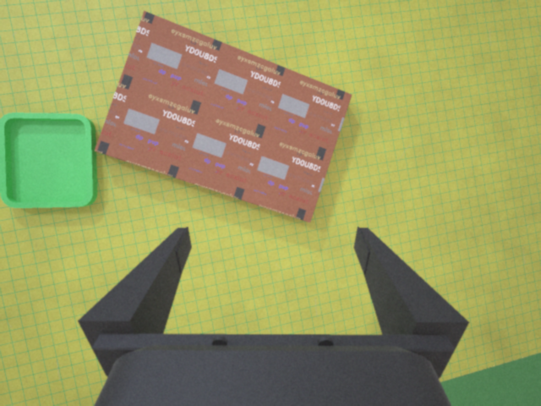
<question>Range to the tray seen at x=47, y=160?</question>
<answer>30.0 centimetres.</answer>
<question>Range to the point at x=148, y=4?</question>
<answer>31.4 centimetres.</answer>
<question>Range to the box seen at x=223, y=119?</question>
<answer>30.6 centimetres.</answer>
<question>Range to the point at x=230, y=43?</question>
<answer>32.6 centimetres.</answer>
